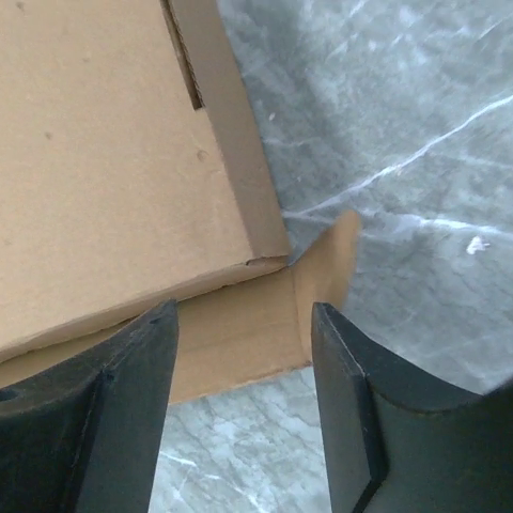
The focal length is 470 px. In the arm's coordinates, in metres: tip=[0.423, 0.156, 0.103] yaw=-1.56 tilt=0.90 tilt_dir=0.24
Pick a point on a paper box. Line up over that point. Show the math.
Paper box: pixel (15, 171)
Where the gripper would land: (296, 292)
Gap right in the image ≈ -0.111 m
Gap up in the image ≈ 0.055 m
Image right, in the arm's axes = (cos(yaw), sin(yaw)) = (cos(-1.56), sin(-1.56)) = (0.011, -1.000)
Image up, in the arm's axes = (-sin(yaw), cos(yaw)) = (1.000, 0.011)
Move = gap right × image right + gap up × image up = -0.111 × (0.011, -1.000) + 0.055 × (1.000, 0.011) = (0.054, 0.112) m
New position = tip + move = (0.423, 0.156) + (0.054, 0.112) = (0.477, 0.268) m
Length of the move = √(0.054² + 0.112²) = 0.124 m
Already lined up (within 0.02 m)? 0.124 ≥ 0.02, so no
